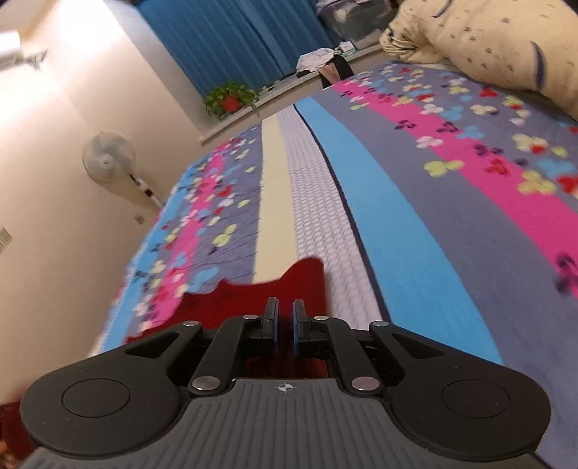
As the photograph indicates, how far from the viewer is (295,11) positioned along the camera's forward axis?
1.78m

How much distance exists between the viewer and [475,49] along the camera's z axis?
0.49m

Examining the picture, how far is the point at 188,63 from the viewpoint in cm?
207.4

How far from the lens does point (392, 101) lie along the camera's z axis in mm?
790

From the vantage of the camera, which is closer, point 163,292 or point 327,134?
point 163,292

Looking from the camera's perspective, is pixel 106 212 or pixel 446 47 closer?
pixel 446 47

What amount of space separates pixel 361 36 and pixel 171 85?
5.083 ft

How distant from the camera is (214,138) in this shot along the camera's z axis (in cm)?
200.6

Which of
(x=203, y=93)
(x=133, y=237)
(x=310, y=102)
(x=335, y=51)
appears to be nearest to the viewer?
(x=310, y=102)

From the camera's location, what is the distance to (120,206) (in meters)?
1.91

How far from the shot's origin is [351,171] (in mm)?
587

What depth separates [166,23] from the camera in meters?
1.76

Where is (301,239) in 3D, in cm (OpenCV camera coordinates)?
(2.6, -0.3, 50.5)

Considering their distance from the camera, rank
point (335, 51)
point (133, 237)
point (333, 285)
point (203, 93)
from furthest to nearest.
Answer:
point (203, 93) > point (133, 237) > point (335, 51) > point (333, 285)

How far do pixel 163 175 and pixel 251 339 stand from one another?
2.33 meters

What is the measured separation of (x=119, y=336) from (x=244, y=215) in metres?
0.48

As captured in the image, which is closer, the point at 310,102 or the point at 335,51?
the point at 310,102

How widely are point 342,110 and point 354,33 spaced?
1298 mm

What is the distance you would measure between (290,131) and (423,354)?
3.528ft

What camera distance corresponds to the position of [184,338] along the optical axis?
0.258 feet

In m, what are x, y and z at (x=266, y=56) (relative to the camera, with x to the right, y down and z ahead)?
(-0.195, -1.705, 2.075)

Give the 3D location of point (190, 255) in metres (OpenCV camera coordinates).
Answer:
(-0.265, 0.039, 0.707)

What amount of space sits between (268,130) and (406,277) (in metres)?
1.11
